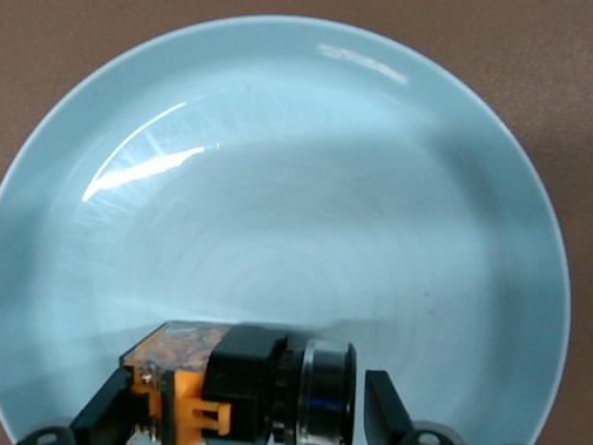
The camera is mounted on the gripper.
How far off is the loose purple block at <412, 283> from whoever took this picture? I don't see any loose purple block in this image.
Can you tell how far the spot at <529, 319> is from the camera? 15 cm, roughly.
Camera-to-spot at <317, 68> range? Estimated at 14 cm.
